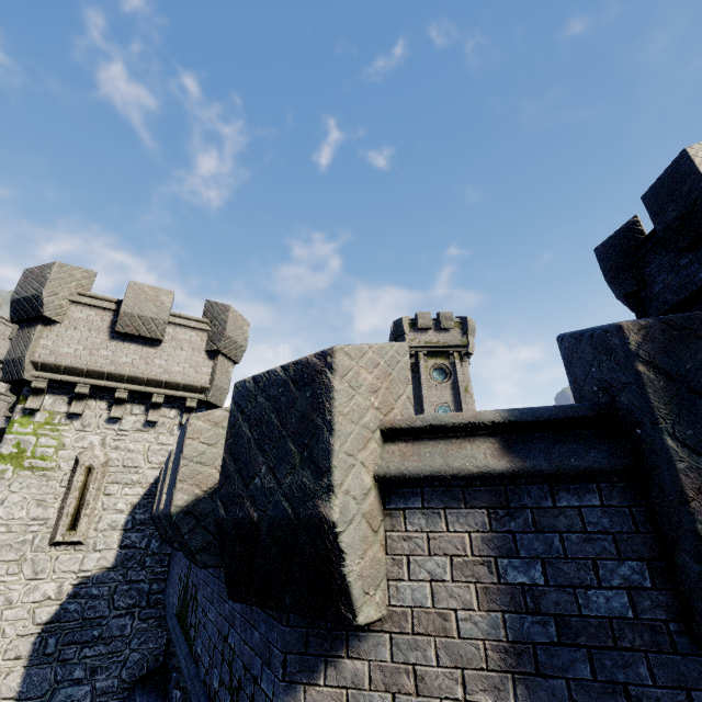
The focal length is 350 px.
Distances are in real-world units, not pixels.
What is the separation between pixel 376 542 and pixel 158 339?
445 inches

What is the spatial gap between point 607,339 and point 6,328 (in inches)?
1353

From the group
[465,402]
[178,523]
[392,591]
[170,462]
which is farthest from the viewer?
[465,402]

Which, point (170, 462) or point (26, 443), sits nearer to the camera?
point (170, 462)

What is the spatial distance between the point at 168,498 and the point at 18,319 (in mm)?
9675

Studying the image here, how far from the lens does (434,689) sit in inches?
85.1

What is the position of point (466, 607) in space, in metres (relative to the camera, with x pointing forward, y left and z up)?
(2.29, -0.75, -1.67)

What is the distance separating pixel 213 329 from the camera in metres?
12.7

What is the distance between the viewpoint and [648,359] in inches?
87.4

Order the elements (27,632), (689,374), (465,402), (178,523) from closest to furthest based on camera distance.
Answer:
(689,374) → (178,523) → (27,632) → (465,402)

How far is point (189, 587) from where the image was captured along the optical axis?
6.25 meters

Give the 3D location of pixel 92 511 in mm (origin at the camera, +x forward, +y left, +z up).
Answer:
(9656, 7106, -4421)

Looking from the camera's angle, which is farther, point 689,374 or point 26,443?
point 26,443

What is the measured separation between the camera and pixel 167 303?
11.9 m

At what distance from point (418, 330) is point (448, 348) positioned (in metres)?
3.29

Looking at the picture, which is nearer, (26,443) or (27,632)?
(27,632)

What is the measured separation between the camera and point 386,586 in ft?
8.05

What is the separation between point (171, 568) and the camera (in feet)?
30.0

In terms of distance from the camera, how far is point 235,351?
515 inches

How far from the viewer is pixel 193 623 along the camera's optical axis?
5281mm

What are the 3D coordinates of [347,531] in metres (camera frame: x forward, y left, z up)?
(2.28, 0.02, -1.17)

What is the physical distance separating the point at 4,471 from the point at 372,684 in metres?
11.5

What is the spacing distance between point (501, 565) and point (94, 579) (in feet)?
37.1
